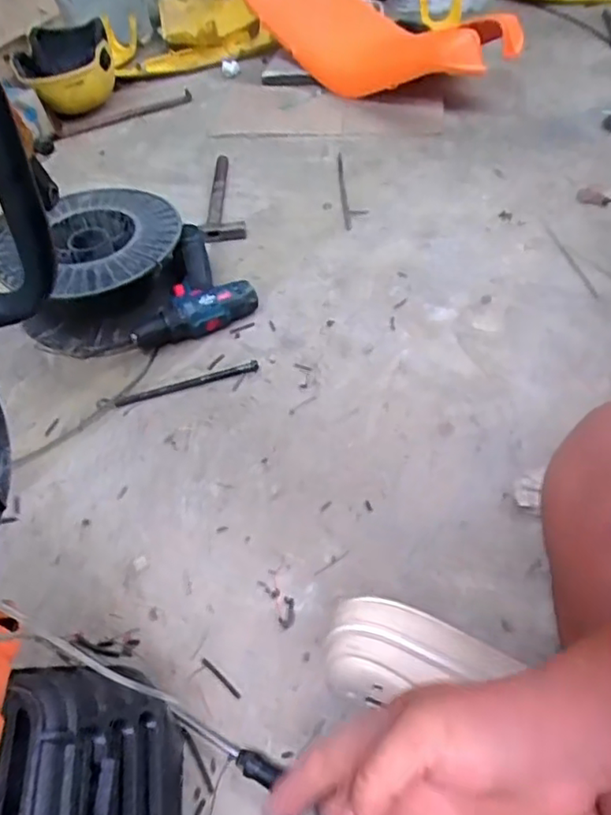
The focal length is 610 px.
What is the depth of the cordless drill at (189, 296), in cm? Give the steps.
Endpoints: (197, 227), (139, 348)
Real size ~ 19.3 cm
Apparent size = sqrt((197 - 139)**2 + (348 - 227)**2) = 134 px
Distance from the camera = focal length * real size / apparent size = 610 * 19.3 / 134 = 87.9 cm
